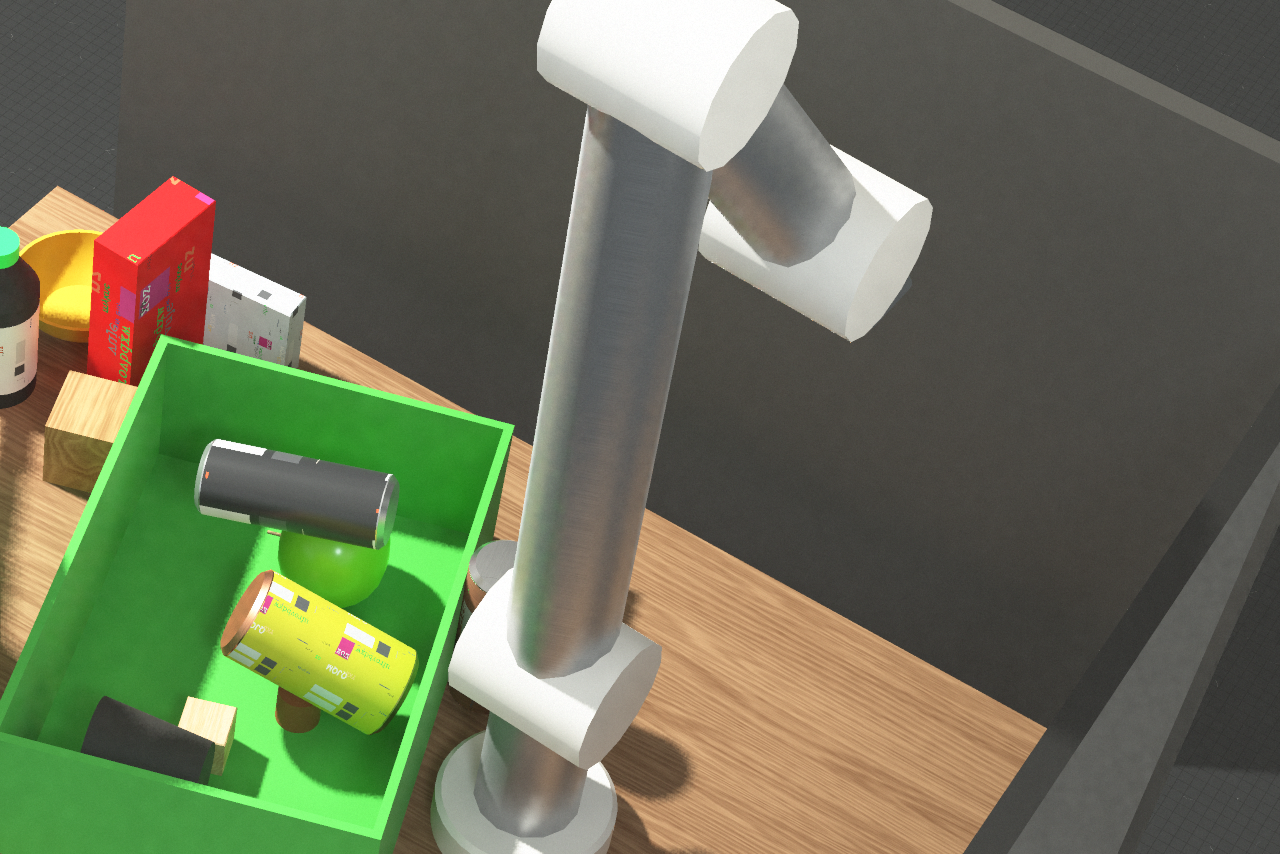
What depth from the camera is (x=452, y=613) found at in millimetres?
2287

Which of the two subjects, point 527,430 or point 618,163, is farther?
point 527,430

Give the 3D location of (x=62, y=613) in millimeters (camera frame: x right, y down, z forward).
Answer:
(-387, 125, 2279)

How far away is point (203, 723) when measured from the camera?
7.528 feet

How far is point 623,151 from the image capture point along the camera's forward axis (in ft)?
5.926

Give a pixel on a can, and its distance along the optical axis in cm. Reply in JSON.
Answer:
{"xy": [296, 494], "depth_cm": 232.5}

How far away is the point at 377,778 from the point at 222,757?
0.358 ft

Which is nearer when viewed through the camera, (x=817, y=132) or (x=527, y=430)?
(x=817, y=132)

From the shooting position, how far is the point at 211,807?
2161 millimetres

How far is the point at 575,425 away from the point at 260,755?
0.474m

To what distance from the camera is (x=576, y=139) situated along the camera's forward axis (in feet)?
8.174

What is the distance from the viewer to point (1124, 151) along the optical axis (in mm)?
2236

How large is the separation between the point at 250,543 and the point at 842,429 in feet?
1.459

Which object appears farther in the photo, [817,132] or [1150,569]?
[1150,569]

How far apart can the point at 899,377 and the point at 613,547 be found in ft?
1.532

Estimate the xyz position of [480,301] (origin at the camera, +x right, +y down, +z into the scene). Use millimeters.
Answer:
(-124, -98, 2651)

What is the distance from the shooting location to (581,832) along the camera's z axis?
2.285m

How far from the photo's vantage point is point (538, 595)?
6.886 feet
